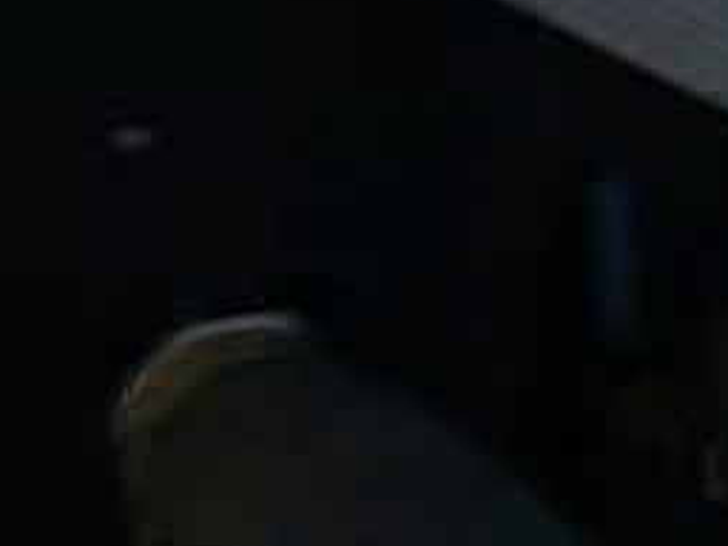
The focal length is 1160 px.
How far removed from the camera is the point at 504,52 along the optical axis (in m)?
0.681

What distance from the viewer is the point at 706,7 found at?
72.0 cm

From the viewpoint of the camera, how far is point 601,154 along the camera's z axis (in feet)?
2.320

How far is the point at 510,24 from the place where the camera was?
2.234 ft

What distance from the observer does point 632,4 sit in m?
0.703

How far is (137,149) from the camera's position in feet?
2.066

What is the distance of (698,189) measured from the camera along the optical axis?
73.4 cm
